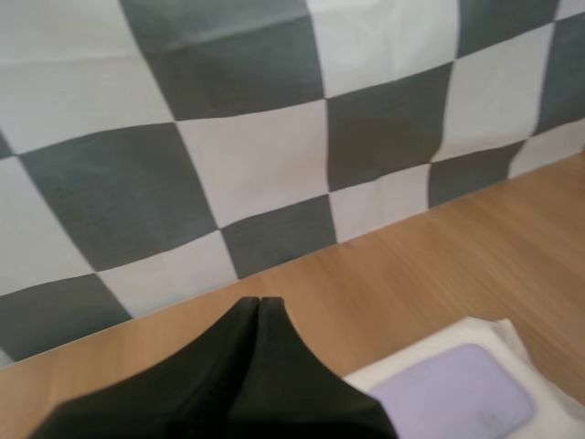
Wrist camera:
* **camera-to-pixel x=368, y=312 distance:** 44.1 cm
* **depth to the pack at x=430, y=360:** 30.4 cm
* **distance from camera to the lilac lid:** 26.7 cm
* **camera range to pixel x=330, y=302:** 46.2 cm
